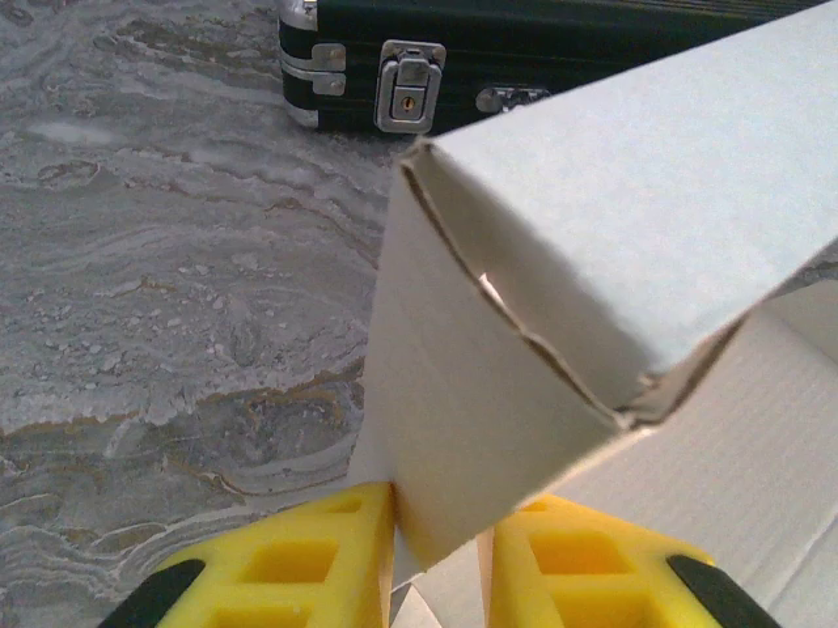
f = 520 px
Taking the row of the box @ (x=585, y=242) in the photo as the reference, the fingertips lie below it.
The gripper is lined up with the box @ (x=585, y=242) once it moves 0.013 m right and 0.058 m up.
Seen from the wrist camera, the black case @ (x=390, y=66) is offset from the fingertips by 0.017 m left.
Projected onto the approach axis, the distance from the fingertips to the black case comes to 0.160 m.
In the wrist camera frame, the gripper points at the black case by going up.
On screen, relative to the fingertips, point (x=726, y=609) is lower.
